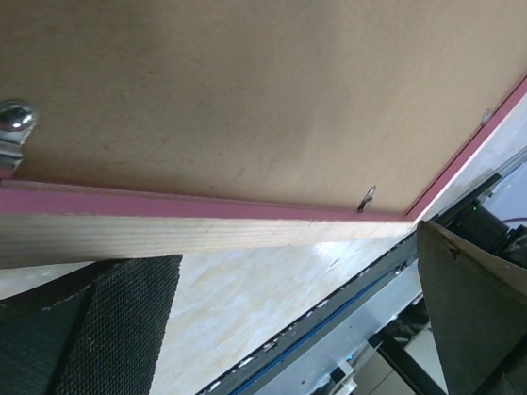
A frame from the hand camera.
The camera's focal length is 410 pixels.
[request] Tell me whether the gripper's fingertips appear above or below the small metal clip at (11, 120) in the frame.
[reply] below
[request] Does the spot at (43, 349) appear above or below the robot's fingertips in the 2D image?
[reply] below
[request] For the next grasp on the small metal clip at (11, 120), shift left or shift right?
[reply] left
